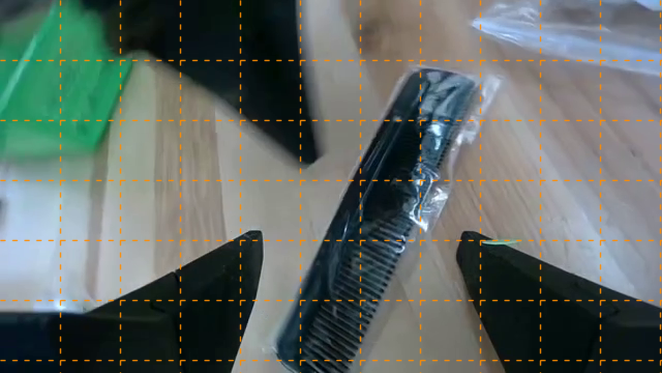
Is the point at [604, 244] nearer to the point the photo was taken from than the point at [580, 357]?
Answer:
no
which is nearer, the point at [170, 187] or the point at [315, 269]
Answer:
point at [315, 269]
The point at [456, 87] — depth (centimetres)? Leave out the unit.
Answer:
11.8
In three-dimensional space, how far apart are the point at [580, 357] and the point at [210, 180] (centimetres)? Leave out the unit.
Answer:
14.3
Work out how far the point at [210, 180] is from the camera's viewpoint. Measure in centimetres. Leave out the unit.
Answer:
15.5
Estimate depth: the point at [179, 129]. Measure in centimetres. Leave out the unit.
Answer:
17.7
